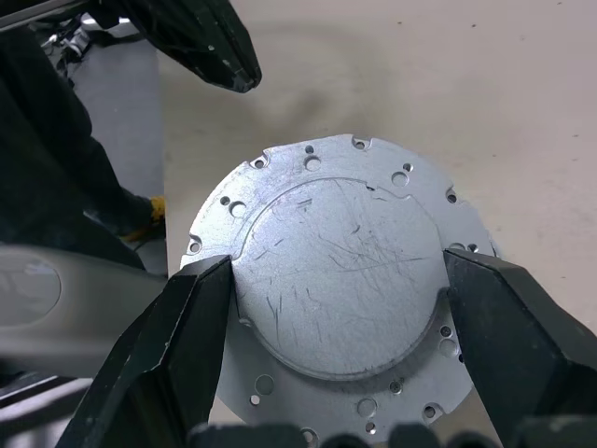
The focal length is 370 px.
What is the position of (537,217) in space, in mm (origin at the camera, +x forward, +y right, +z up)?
(150, 101, 2)

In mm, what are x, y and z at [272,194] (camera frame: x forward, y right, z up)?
(103, -6, 8)

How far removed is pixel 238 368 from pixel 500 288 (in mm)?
64

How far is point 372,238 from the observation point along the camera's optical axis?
0.321ft

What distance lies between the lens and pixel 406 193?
0.102m

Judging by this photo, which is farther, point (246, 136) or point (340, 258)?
point (246, 136)

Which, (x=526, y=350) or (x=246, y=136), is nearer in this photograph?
(x=526, y=350)

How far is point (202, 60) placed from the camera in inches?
5.92

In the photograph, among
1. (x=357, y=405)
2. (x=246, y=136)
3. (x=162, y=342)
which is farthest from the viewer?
(x=246, y=136)

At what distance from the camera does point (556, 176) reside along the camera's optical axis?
159 mm

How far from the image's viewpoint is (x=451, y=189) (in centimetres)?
10.5

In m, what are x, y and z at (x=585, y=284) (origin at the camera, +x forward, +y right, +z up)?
(0.134, 0.108, -0.023)

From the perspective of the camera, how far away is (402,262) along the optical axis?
3.77 inches

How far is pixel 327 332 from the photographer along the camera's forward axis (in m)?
0.091

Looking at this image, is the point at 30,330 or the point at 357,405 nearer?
the point at 357,405

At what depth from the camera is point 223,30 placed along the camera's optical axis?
137mm

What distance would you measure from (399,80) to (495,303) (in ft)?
0.523

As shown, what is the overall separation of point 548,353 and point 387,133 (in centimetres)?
13.9

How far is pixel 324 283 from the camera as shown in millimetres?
95

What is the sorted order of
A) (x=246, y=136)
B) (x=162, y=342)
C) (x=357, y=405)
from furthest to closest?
(x=246, y=136) > (x=357, y=405) > (x=162, y=342)

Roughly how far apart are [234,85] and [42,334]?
0.816 feet

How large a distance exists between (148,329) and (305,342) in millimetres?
39
